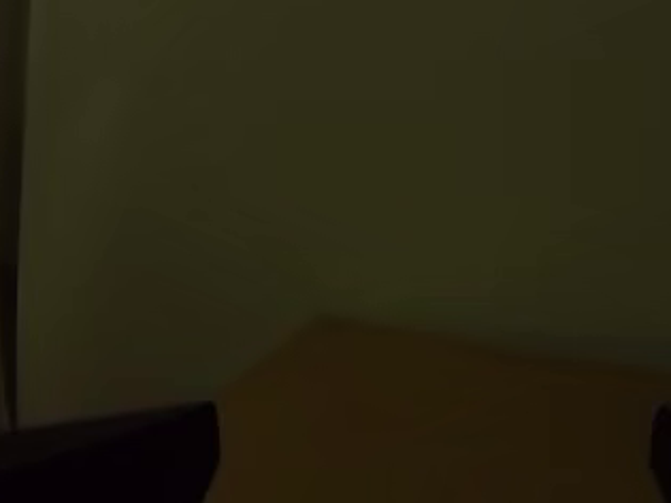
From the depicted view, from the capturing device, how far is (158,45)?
653mm

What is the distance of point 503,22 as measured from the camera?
21.52 inches

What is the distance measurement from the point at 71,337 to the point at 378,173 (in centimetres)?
39.4

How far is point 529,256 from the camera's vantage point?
58.1 centimetres

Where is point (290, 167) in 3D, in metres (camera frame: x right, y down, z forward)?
(-0.039, -0.072, 0.632)

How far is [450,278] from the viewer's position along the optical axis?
0.61m

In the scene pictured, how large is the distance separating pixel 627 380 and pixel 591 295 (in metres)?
0.08

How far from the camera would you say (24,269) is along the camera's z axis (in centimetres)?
77.4

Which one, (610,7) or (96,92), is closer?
(610,7)

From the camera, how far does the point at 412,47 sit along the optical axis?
57.6 centimetres

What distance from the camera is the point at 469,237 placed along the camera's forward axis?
0.59 m

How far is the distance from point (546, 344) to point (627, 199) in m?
0.14

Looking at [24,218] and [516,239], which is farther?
[24,218]

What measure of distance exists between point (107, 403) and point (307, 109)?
39.3 centimetres

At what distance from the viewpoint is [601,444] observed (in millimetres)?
426

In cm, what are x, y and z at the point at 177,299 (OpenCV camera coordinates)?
(-15.3, 4.6, 70.3)

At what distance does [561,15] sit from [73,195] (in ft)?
1.64

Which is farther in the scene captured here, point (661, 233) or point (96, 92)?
point (96, 92)

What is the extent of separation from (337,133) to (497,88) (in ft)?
0.45

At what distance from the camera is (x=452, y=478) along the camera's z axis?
0.39m

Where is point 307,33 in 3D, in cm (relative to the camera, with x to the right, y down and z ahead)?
(-2.6, -18.3, 60.1)
